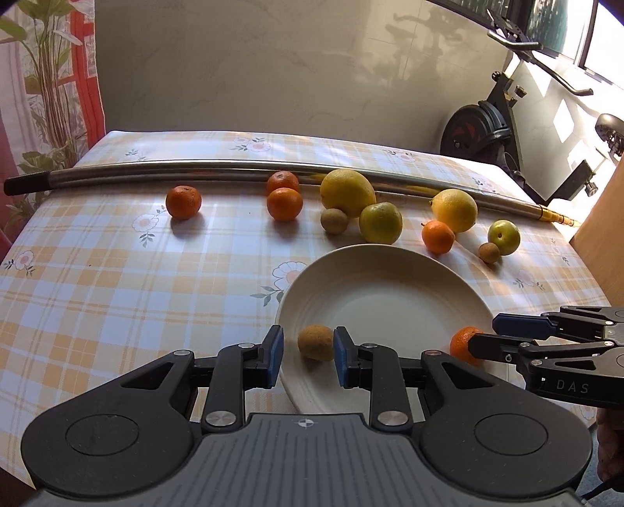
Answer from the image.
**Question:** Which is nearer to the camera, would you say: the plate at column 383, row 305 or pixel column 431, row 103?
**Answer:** plate at column 383, row 305

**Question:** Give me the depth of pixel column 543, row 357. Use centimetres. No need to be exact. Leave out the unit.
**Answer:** 13

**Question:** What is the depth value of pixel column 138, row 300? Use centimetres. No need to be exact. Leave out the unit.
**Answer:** 22

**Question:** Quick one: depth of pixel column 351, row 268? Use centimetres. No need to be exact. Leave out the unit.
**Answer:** 26

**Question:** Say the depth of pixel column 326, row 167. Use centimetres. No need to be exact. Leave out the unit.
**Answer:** 36

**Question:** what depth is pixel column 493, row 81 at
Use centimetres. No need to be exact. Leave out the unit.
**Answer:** 118

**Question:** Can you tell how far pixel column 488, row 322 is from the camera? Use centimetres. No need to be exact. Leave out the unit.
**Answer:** 23

